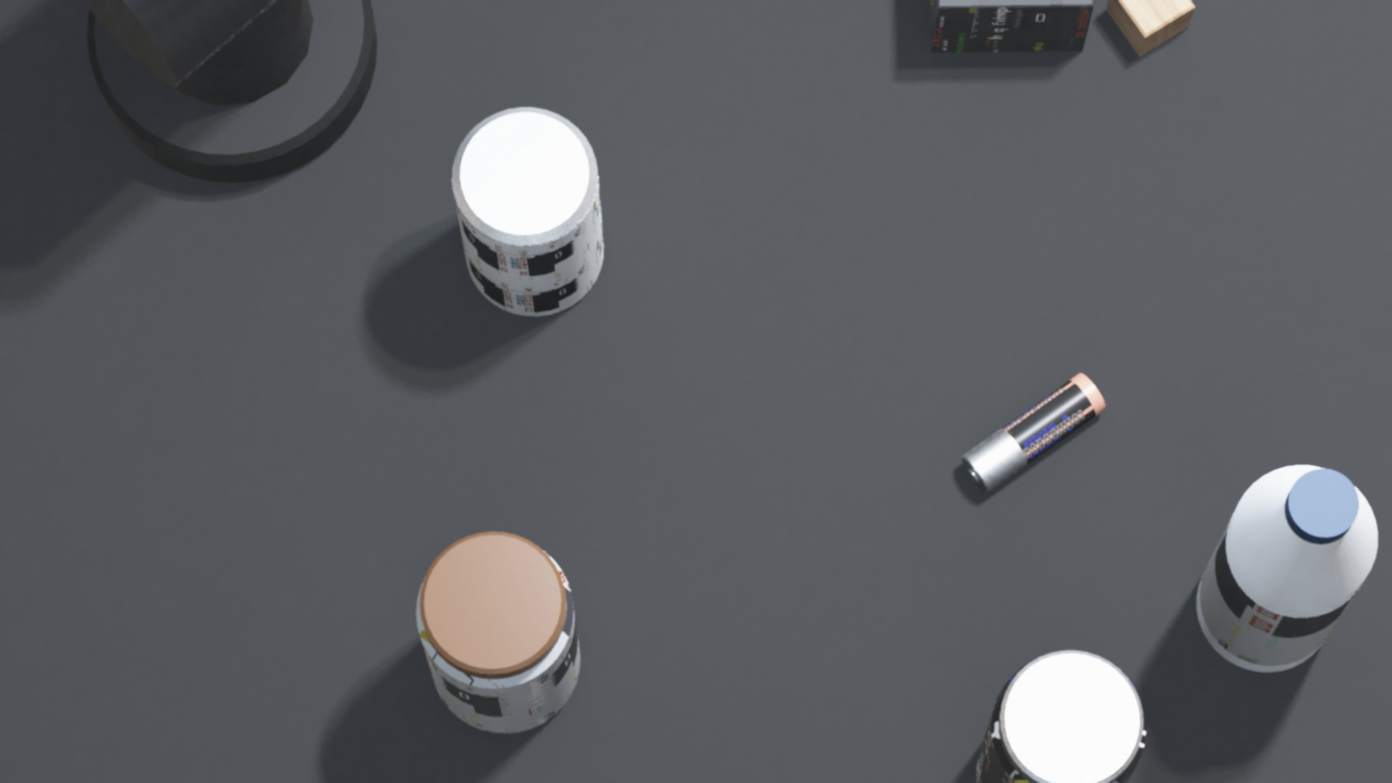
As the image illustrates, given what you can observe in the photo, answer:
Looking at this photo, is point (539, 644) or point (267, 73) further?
point (267, 73)

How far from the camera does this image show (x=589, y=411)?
80.29 inches

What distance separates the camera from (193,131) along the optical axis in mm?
2040

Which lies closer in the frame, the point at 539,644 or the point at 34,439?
the point at 539,644

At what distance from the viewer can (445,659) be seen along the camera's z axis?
187.9cm

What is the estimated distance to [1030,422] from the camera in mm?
2016

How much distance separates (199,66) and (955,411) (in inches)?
15.60

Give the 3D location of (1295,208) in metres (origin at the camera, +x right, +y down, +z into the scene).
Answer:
(0.288, -0.088, 2.065)

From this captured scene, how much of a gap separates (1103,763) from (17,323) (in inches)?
22.45

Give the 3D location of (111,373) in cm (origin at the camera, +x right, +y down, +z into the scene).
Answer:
(-27.8, -0.9, 204.5)

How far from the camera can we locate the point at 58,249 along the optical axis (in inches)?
81.16

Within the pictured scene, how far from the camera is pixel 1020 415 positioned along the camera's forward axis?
6.637 ft

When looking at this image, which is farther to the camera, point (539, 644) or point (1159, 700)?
point (1159, 700)

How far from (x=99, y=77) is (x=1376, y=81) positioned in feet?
2.016

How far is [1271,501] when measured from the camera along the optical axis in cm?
185.7

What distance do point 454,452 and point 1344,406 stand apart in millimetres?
422

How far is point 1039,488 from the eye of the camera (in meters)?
2.029
